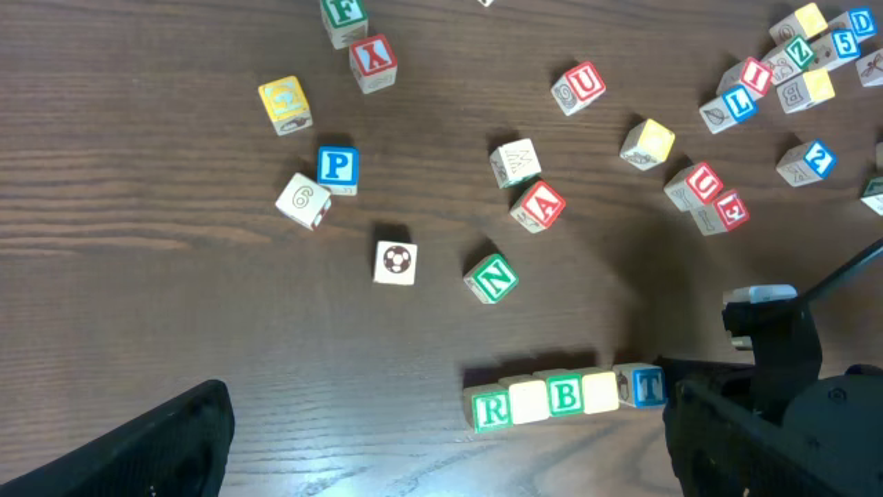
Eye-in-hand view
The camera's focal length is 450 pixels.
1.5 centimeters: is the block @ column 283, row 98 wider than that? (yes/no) Yes.
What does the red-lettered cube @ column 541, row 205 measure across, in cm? 3.3
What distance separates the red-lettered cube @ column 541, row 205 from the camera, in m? 0.367
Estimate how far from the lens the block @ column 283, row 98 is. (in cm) 33.9
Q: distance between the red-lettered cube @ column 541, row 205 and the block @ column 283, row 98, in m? 0.218
